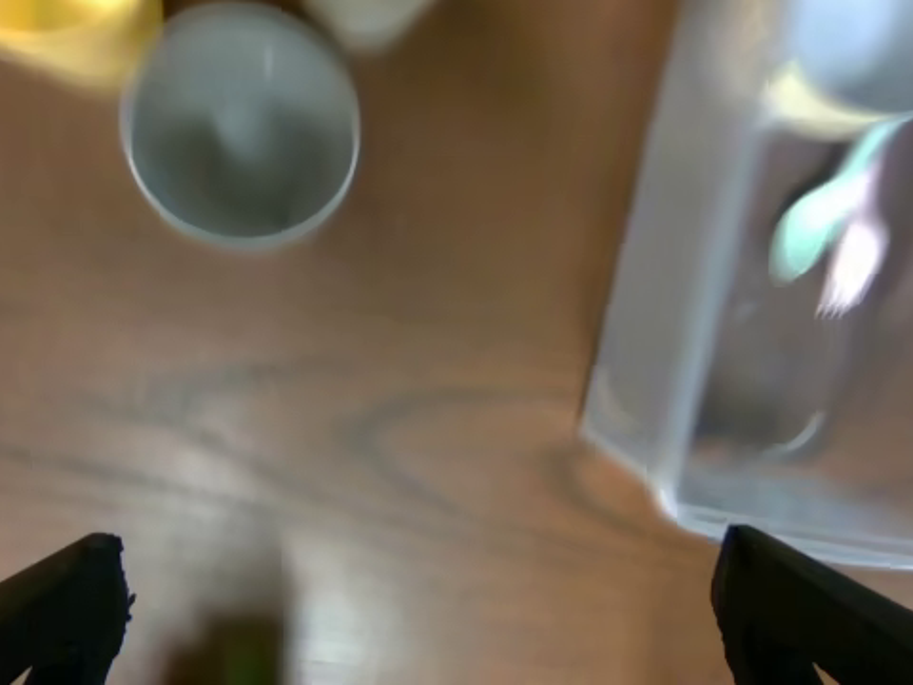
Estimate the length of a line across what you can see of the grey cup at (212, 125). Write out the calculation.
Real span ≈ 7.7 cm
Edge pixels: (120, 125), (358, 125)
Span in pixels = 358 - 120 = 238 px
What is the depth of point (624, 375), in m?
0.335
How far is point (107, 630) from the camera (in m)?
0.095
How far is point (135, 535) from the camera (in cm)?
29.8
